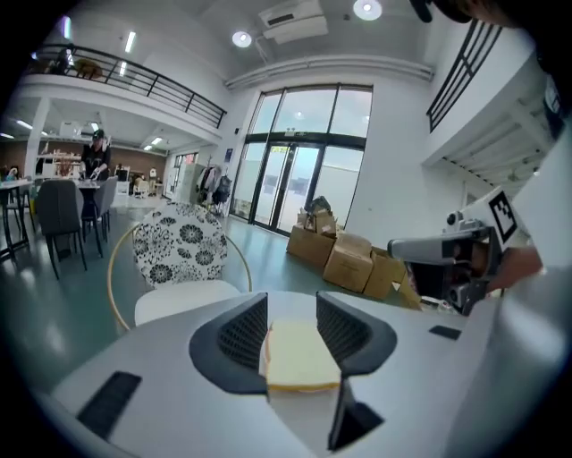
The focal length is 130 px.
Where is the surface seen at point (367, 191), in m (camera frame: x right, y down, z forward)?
(1.578, -0.721, 2.394)

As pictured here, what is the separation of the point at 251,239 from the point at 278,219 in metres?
0.971

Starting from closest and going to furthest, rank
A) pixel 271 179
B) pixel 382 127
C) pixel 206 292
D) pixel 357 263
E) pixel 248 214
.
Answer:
pixel 206 292
pixel 357 263
pixel 382 127
pixel 271 179
pixel 248 214

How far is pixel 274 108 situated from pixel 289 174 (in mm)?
2342

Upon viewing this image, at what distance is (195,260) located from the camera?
1.729ft

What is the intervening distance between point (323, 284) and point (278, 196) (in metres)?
2.430

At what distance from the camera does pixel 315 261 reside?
2.291 metres

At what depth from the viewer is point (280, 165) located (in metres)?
3.375

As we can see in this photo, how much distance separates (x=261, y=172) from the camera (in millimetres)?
3604

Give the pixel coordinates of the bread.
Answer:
(299, 356)

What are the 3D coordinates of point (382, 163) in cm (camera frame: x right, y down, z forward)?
(187.5, -129.7, 221.6)

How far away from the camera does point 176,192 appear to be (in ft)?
13.438

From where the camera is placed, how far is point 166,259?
16.93 inches

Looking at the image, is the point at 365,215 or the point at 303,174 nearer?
the point at 365,215

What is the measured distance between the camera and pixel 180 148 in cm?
430.2

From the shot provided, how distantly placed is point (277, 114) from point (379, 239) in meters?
4.218

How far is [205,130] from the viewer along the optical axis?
10.867 feet
